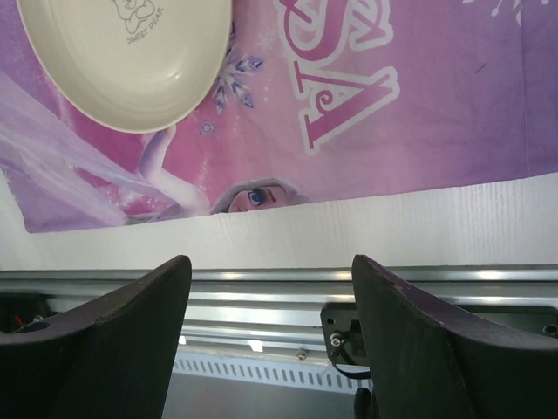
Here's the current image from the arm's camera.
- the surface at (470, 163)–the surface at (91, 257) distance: 42.5cm
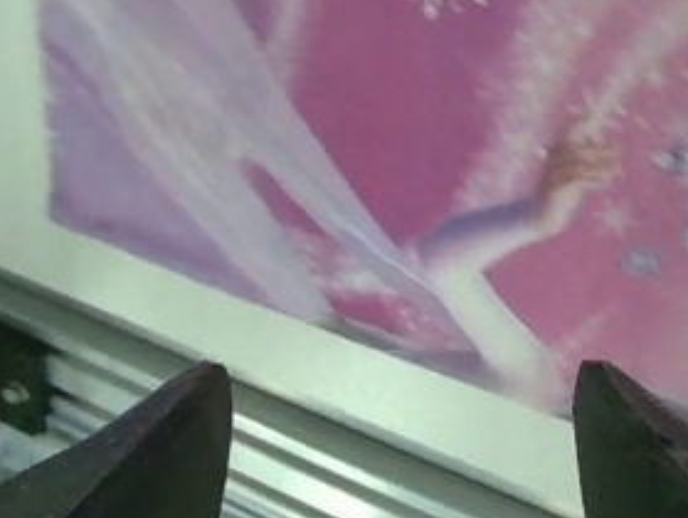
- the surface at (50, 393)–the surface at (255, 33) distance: 29.6cm
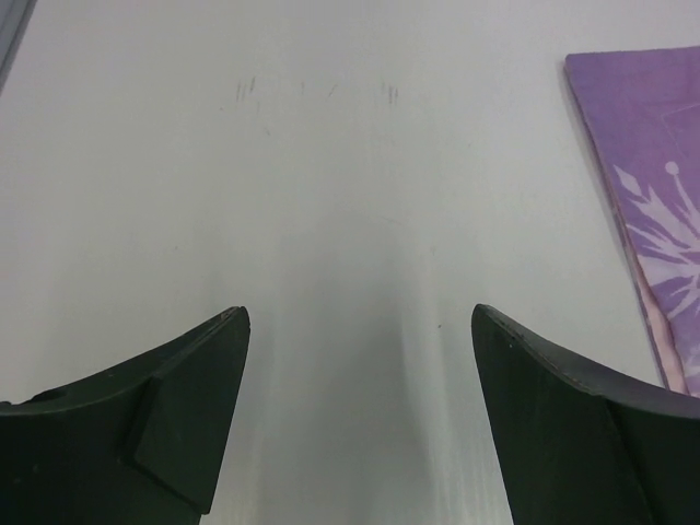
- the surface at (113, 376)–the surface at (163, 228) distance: 16.2cm
